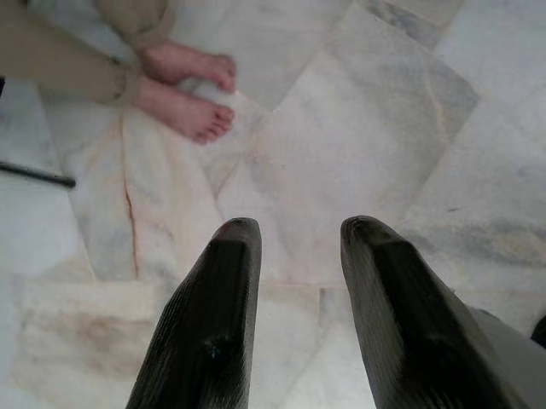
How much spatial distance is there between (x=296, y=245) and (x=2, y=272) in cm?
69.4

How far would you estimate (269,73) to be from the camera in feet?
2.436

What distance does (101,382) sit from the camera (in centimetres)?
72.4

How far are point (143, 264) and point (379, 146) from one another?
21.39 inches

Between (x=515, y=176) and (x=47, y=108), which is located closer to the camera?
(x=515, y=176)

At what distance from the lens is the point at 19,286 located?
791 millimetres

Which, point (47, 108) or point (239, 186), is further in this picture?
point (47, 108)

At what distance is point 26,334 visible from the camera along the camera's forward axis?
0.770 m

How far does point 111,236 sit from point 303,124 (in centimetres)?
48.1

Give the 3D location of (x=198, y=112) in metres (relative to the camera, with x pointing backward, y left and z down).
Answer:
(-0.722, 0.160, -0.194)

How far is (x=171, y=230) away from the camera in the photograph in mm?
730

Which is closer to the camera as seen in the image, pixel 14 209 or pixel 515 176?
pixel 515 176

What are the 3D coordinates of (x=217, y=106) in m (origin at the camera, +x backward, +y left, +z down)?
(-0.734, 0.121, -0.210)

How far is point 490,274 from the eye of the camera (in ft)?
2.011

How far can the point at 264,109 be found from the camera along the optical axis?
2.395ft

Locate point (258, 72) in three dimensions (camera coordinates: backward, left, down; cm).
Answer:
(-74.7, 3.7, -28.6)

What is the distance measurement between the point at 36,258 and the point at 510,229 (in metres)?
0.993

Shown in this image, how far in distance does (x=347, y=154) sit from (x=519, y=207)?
1.059 ft

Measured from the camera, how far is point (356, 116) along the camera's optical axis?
696mm

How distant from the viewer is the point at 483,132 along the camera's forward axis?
65.1cm

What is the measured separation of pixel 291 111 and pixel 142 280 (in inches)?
18.72
